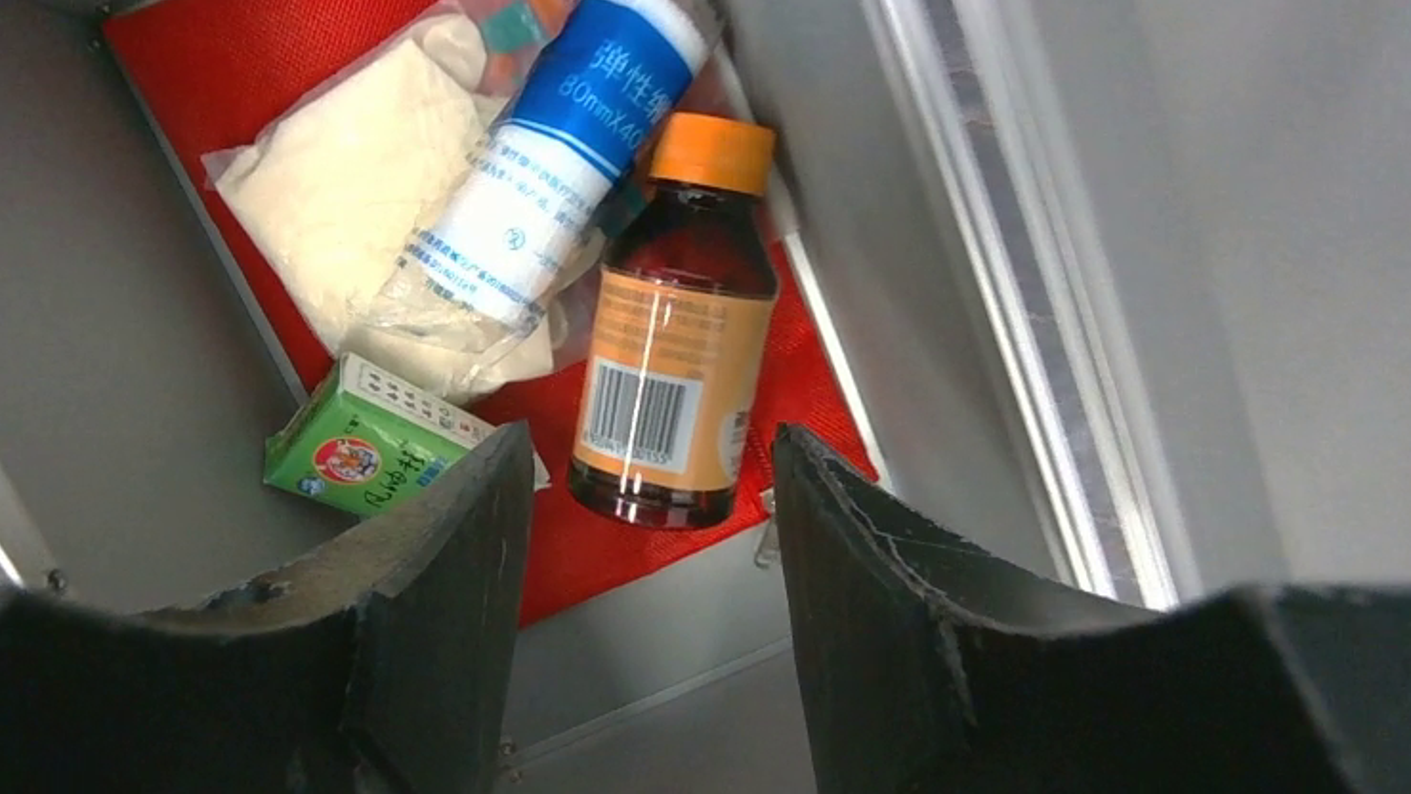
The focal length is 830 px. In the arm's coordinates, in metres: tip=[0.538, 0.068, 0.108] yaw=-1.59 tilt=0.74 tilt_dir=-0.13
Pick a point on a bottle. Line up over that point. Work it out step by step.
Bottle: pixel (690, 277)
Spot straight below the gripper: (633, 388)
Gap right in the image ≈ 0.012 m
Gap up in the image ≈ 0.026 m
Image right, in the arm's axes = (cos(yaw), sin(yaw)) = (cos(-1.59), sin(-1.59)) = (-0.019, -1.000)
Image up, in the arm's axes = (-sin(yaw), cos(yaw)) = (1.000, -0.019)
Move = gap right × image right + gap up × image up = 0.012 × (-0.019, -1.000) + 0.026 × (1.000, -0.019) = (0.026, -0.012) m
New position = tip + move = (0.538, 0.068) + (0.026, -0.012) = (0.564, 0.056) m
Length of the move = √(0.026² + (-0.012)²) = 0.029 m
Already lined up (within 0.02 m)? 0.029 ≥ 0.02, so no
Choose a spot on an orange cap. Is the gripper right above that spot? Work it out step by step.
Orange cap: pixel (713, 153)
Spot straight below the gripper: (633, 388)
Gap right in the image ≈ 0.019 m
Gap up in the image ≈ 0.054 m
Image right, in the arm's axes = (cos(yaw), sin(yaw)) = (cos(-1.59), sin(-1.59)) = (-0.019, -1.000)
Image up, in the arm's axes = (-sin(yaw), cos(yaw)) = (1.000, -0.019)
Move = gap right × image right + gap up × image up = 0.019 × (-0.019, -1.000) + 0.054 × (1.000, -0.019) = (0.054, -0.020) m
New position = tip + move = (0.538, 0.068) + (0.054, -0.020) = (0.592, 0.048) m
Length of the move = √(0.054² + (-0.020)²) = 0.058 m
Lined up (within 0.02 m)? 0.058 ≥ 0.02, so no
